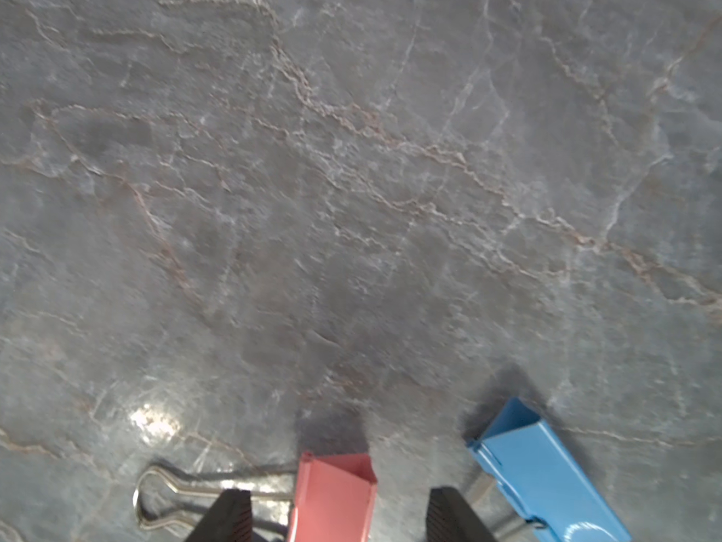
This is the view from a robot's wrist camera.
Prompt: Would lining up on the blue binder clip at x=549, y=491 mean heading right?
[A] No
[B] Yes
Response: B

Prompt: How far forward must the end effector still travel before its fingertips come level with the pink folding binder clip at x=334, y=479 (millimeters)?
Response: 19 millimeters

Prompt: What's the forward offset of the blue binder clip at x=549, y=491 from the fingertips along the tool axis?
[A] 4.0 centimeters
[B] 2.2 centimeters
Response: B

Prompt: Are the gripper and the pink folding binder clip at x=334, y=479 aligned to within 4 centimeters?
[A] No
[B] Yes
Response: B

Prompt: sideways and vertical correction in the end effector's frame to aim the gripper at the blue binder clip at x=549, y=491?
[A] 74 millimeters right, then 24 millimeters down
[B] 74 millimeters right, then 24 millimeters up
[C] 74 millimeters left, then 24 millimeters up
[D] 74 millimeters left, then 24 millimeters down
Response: A

